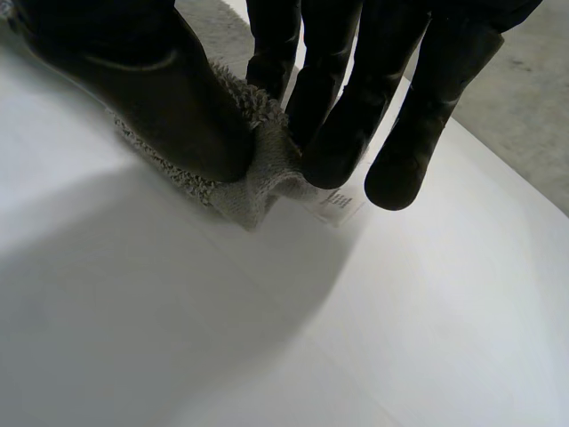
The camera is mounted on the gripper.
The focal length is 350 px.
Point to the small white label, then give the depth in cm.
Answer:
[338, 205], 18.9 centimetres
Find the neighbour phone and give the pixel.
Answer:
I can't spot any neighbour phone.
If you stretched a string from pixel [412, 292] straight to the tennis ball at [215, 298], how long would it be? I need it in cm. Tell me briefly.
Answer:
I don't see the tennis ball anywhere in the frame.
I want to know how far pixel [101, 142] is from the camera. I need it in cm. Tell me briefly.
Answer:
It's roughly 13.1 centimetres from the lens.
